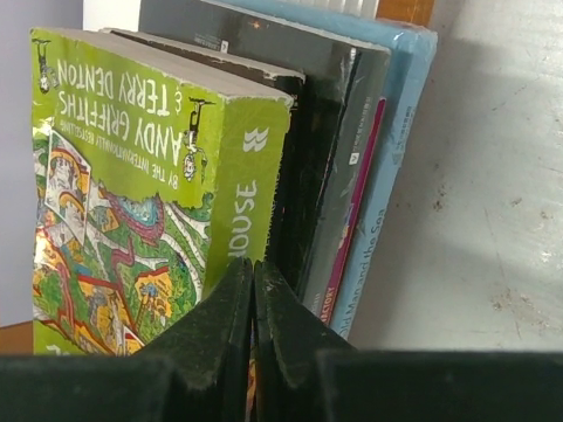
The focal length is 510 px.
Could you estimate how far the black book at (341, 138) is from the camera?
15.4 centimetres
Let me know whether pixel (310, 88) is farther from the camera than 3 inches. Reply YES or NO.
YES
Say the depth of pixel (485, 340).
19.7 centimetres
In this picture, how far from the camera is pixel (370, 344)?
24.3 centimetres
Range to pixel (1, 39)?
49.7 centimetres
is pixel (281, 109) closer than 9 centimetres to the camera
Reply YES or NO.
NO
